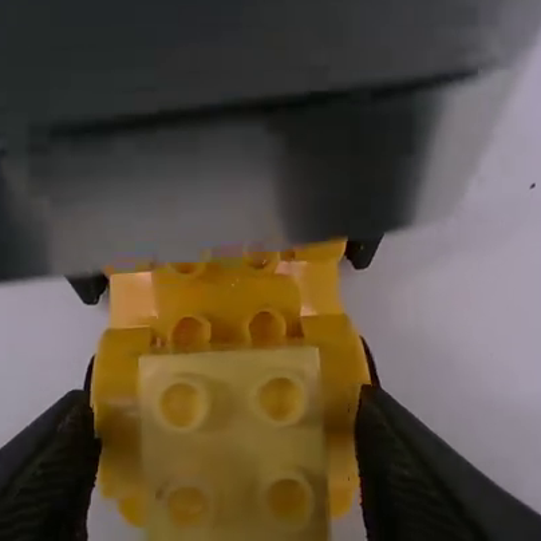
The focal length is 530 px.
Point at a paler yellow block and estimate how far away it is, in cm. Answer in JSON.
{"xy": [230, 419], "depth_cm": 8.9}
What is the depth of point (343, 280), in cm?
13.7
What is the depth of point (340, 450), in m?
0.100
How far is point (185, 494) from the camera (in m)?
0.087
